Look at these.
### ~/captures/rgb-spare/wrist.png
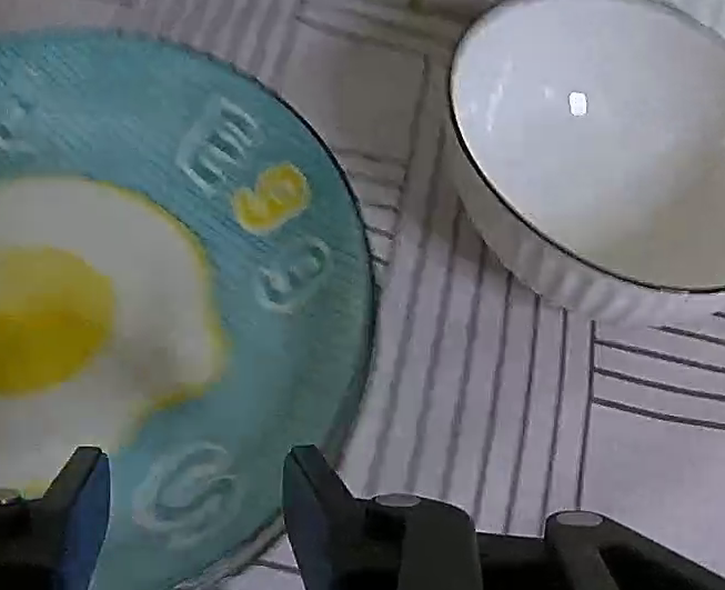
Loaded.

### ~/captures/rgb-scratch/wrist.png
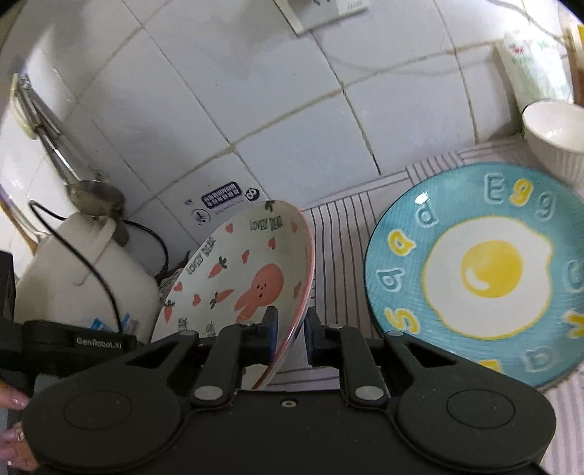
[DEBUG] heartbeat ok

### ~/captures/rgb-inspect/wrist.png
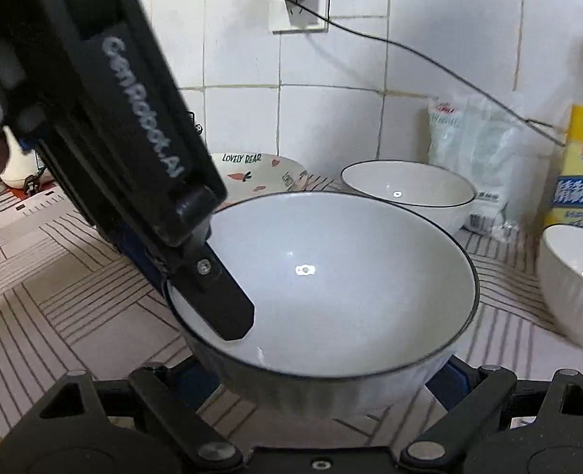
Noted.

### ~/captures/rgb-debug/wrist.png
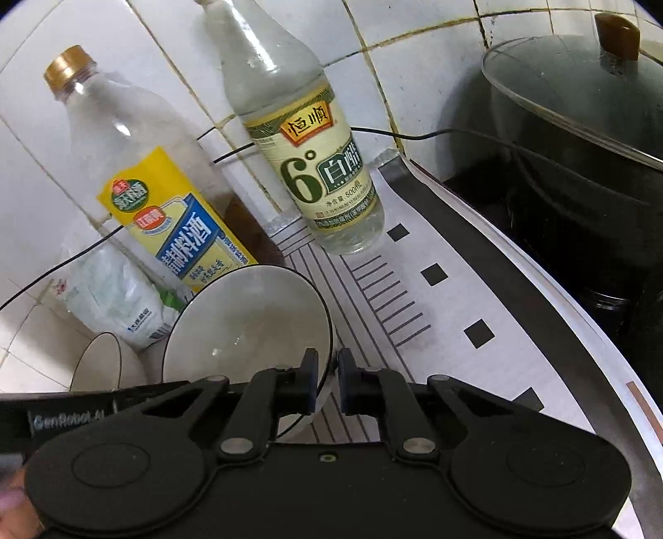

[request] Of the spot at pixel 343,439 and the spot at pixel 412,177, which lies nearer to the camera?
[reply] The spot at pixel 343,439.
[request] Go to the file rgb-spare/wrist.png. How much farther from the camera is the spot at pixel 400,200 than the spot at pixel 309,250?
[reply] 5.3 centimeters.
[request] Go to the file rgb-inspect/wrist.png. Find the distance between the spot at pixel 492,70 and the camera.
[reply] 30.5 centimeters.
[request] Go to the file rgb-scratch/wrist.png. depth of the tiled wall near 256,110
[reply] 29.5 centimeters.
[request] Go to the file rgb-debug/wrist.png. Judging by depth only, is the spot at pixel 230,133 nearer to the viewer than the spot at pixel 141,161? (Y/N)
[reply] N.
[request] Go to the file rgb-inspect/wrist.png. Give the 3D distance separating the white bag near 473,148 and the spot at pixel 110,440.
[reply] 35.6 centimeters.
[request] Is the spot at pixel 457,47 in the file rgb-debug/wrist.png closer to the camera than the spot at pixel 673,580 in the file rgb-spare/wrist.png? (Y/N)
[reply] N.
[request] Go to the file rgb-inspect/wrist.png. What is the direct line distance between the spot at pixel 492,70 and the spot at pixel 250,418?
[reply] 38.6 centimeters.
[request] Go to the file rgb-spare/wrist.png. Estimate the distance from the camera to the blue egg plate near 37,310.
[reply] 23.6 centimeters.
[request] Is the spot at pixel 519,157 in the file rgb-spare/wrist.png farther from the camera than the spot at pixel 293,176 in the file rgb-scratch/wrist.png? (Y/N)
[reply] N.
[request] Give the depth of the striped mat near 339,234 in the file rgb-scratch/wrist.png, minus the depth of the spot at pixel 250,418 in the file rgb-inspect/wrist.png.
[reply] 11.4 centimeters.
